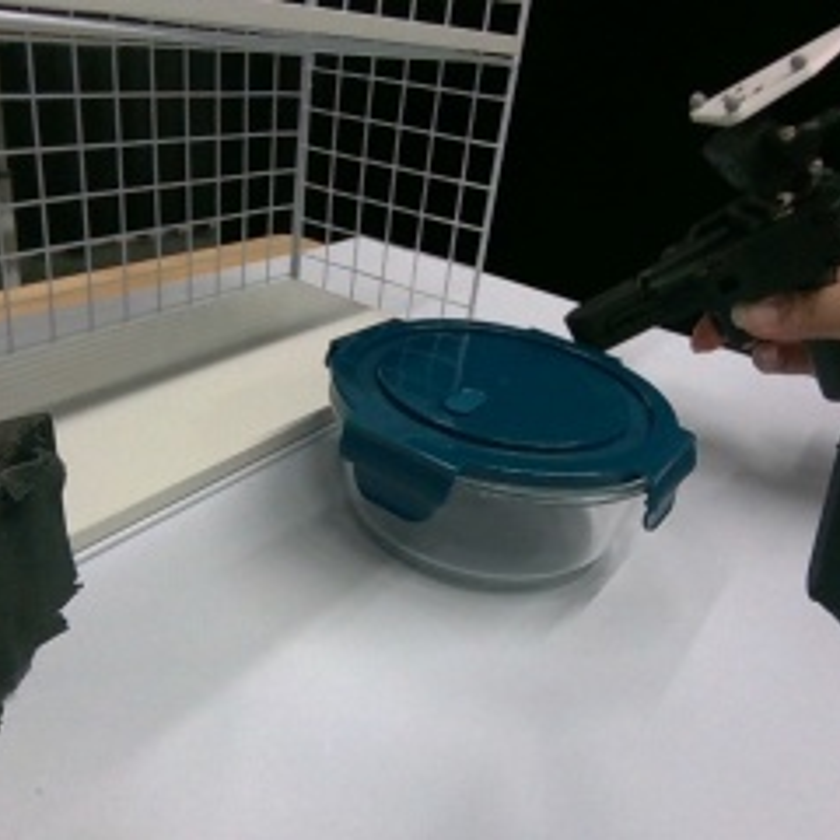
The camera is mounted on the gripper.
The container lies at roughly 28.7 cm from the camera.
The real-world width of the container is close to 14.5 cm.
